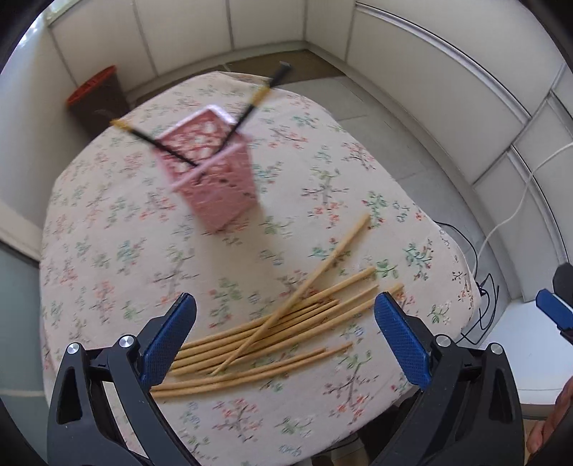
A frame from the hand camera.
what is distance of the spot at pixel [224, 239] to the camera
Its depth is about 9.3 in.
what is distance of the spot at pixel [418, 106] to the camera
Its depth is about 22.0 in.
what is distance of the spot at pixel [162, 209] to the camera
Its depth is about 9.9 in.
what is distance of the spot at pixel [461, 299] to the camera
Its depth is about 8.1 in.
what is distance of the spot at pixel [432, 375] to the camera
Its depth is about 2.0 in.
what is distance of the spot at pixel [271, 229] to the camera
Its depth is about 9.5 in.
